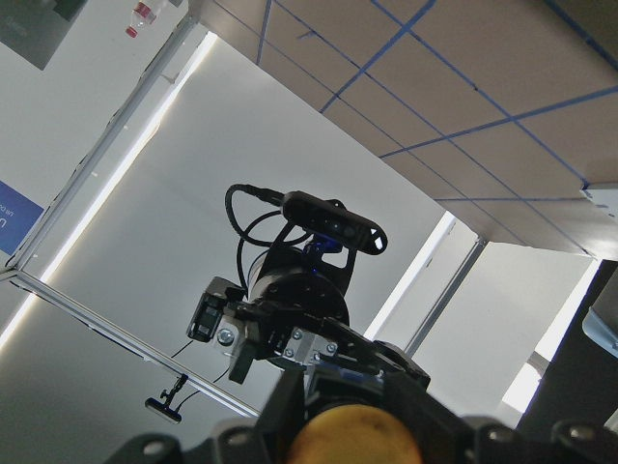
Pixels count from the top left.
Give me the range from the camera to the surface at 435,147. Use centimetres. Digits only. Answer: 108.7
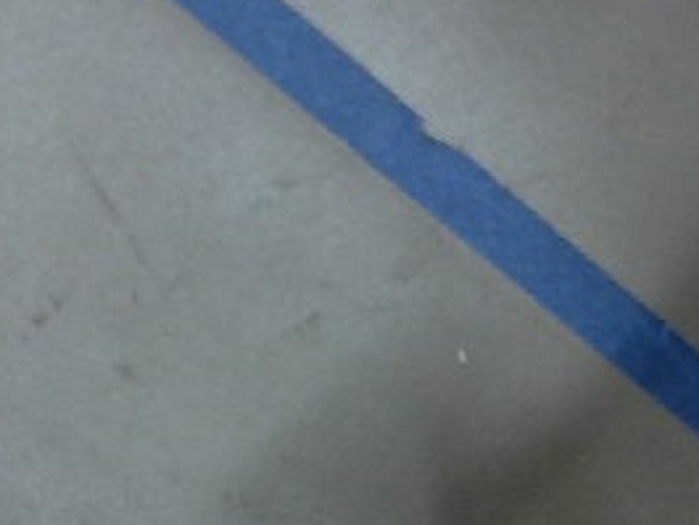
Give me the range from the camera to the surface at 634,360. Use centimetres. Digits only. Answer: 18.1
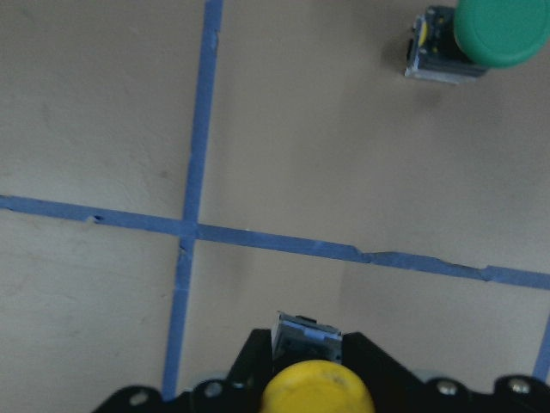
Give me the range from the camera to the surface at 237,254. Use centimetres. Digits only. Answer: 24.9
